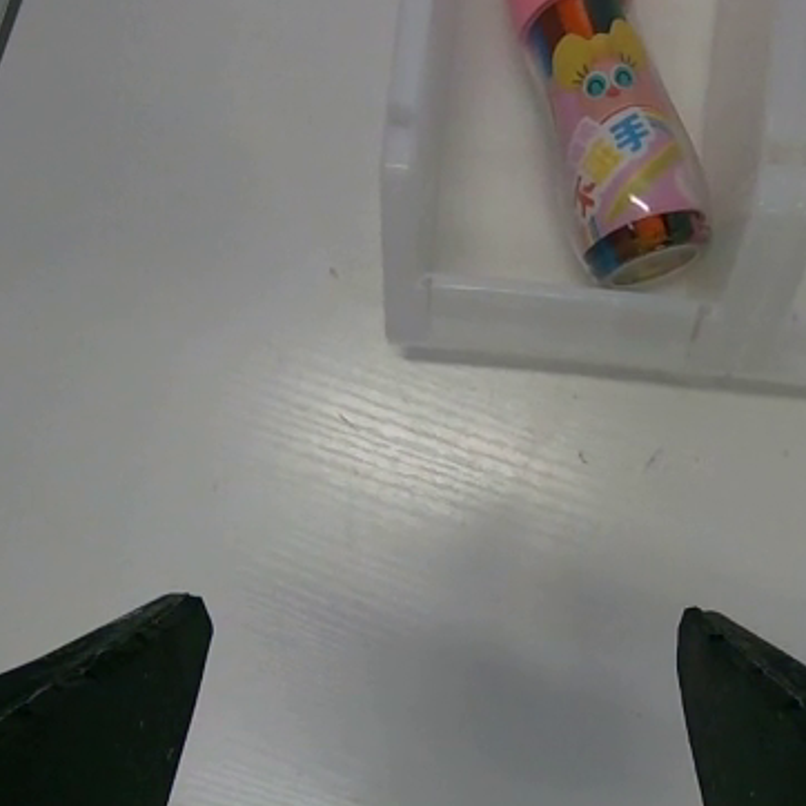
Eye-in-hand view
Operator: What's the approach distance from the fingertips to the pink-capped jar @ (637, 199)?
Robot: Still 17.9 cm.
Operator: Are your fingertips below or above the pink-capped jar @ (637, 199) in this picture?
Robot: In the picture, the fingertips are below the pink-capped jar @ (637, 199).
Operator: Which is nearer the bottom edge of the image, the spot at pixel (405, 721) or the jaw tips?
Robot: The spot at pixel (405, 721) is closer to the bottom edge than the jaw tips.
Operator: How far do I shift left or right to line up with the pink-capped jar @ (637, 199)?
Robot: Close to 5.8 cm right.
